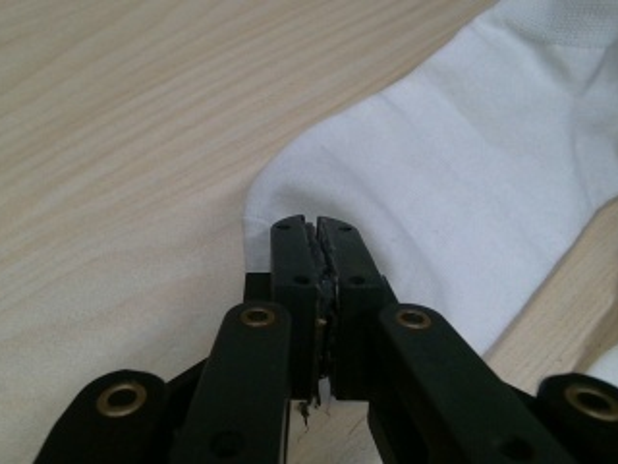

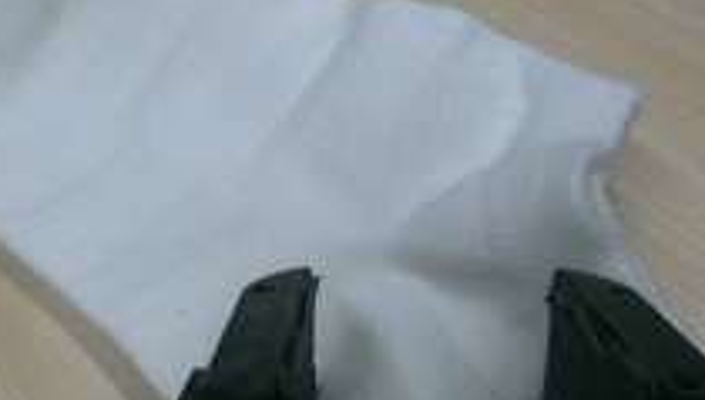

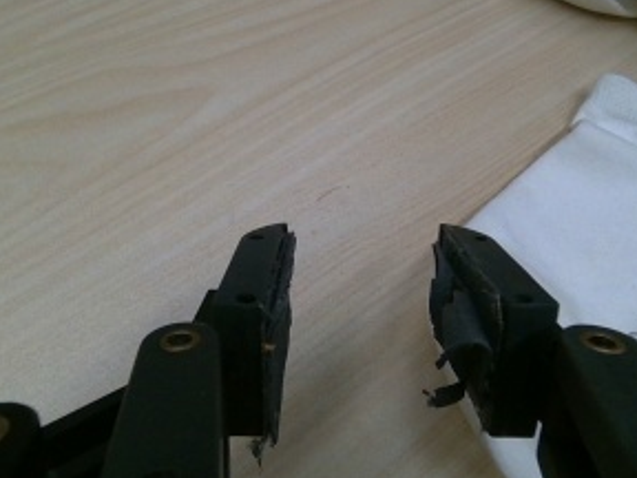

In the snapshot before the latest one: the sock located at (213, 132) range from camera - 13.6 cm
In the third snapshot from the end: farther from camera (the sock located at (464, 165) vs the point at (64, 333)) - the sock located at (464, 165)
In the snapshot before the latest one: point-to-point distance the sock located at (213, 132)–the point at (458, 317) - 6.2 cm
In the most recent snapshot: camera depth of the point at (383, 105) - 18.0 cm
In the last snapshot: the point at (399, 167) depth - 16.6 cm
